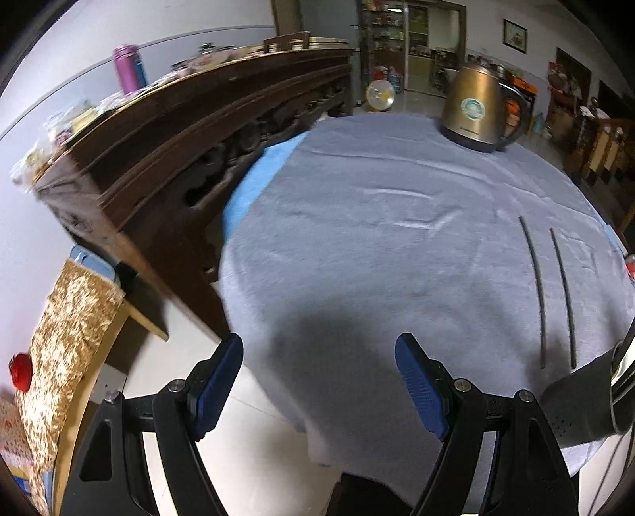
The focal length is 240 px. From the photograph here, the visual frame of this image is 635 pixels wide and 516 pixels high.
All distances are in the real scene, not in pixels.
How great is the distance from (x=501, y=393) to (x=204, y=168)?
437mm

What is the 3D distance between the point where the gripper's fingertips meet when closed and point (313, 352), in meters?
0.07

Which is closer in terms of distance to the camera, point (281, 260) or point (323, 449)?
point (323, 449)

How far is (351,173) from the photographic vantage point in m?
0.35

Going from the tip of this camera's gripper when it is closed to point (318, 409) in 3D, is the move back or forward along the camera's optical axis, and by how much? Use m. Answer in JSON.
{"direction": "forward", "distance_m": 0.039}

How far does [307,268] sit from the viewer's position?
0.823 feet

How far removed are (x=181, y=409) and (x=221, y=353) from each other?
3.4cm

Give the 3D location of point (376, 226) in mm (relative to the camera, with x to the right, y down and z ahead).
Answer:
(71, -54, 279)

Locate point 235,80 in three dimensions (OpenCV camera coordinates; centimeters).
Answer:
(-12.3, -29.0, 26.8)

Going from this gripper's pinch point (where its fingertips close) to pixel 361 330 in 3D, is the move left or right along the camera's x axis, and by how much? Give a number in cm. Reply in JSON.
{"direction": "right", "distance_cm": 3.9}

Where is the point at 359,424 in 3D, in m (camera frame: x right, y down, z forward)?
(0.032, 0.116, 0.158)

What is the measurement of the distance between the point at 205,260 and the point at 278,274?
0.17m

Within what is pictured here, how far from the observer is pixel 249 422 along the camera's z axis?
65.8 centimetres

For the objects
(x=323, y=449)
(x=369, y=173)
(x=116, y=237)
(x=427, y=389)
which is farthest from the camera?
(x=369, y=173)

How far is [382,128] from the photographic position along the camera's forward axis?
47.5 cm

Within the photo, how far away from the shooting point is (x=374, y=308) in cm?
21.7

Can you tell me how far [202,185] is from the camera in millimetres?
311

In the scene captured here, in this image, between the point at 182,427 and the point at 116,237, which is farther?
the point at 116,237

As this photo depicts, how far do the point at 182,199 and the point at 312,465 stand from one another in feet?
2.48

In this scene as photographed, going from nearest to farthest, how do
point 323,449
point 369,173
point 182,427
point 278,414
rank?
point 182,427 → point 323,449 → point 369,173 → point 278,414

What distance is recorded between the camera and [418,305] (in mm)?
214

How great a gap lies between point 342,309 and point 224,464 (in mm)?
755

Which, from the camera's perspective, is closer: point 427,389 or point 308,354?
point 427,389

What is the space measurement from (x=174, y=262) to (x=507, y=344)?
1.324ft

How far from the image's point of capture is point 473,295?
212 millimetres

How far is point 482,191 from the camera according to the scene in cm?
31.7

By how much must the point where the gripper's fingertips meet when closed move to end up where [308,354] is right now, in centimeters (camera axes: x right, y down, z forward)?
(-0.7, 3.4, 6.7)
